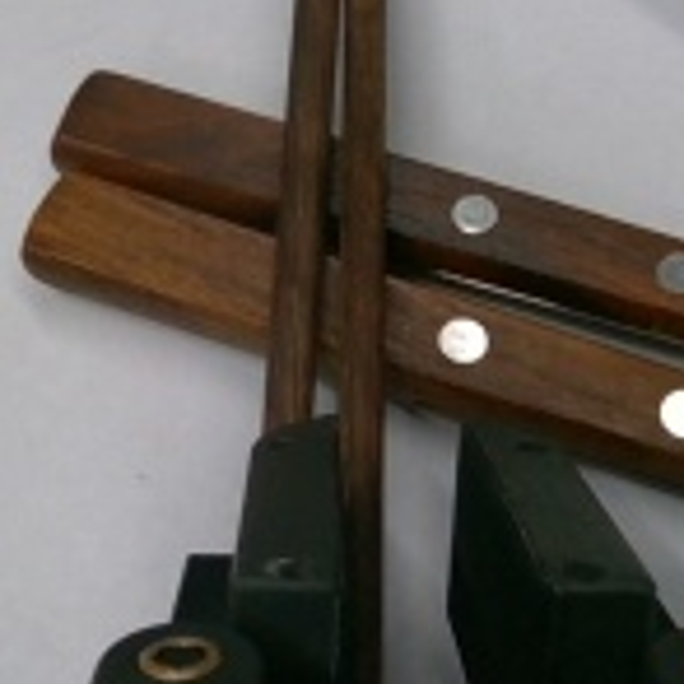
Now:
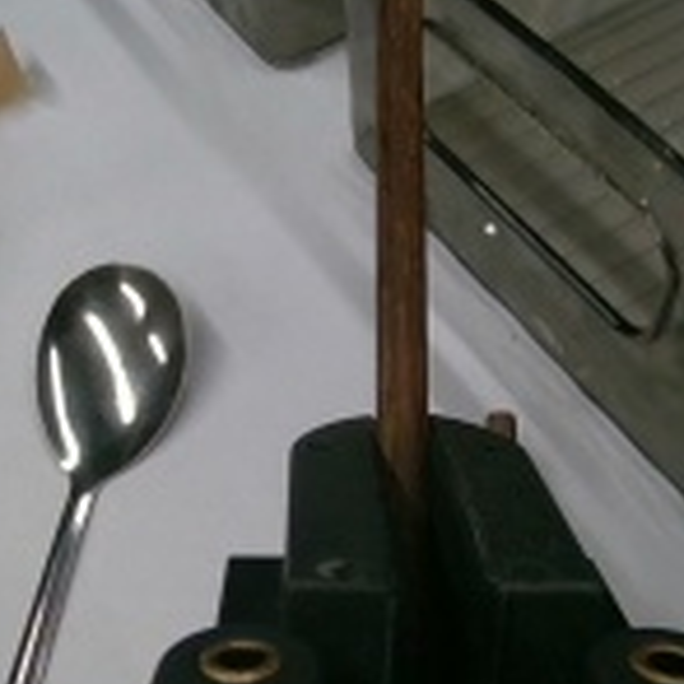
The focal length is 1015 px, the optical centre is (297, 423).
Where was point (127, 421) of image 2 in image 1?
out of view
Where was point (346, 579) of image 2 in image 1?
on the gripper
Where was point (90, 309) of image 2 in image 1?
out of view
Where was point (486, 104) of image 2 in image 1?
out of view
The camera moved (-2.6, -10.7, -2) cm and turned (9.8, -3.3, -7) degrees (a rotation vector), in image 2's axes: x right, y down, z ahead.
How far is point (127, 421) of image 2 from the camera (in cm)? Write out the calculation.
Match in image 1: out of view, so can't triangulate
Depth ≈ 23.2 cm
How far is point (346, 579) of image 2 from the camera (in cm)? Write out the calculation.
Match in image 1: it moves with the camera, so can't triangulate
Depth ≈ 7.4 cm
